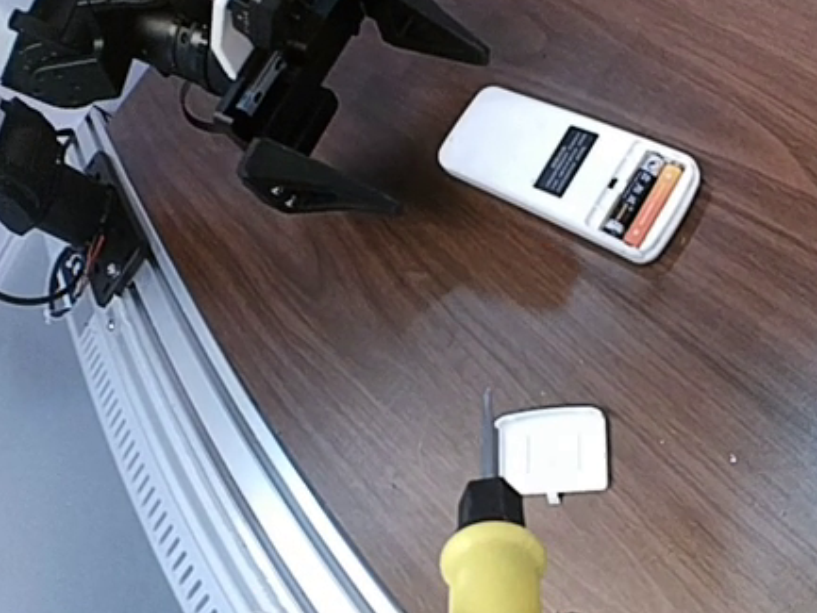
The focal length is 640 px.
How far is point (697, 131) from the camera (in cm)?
29.1
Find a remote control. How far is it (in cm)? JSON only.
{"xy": [565, 166], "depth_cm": 29.5}
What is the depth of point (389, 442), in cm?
30.9
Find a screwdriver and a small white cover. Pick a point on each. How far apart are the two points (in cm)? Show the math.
Screwdriver: pixel (489, 610), depth ~ 8.9 cm
Small white cover: pixel (555, 449), depth ~ 26.9 cm
Gap across the image ~ 3.3 cm
Depth gap = 26.9 - 8.9 = 18.0 cm
Total distance = sqrt(gap across the image**2 + depth gap**2) = sqrt(3.3**2 + 18.0**2) = 18.3 cm
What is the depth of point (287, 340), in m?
0.361
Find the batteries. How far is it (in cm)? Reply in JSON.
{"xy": [650, 200], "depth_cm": 27.6}
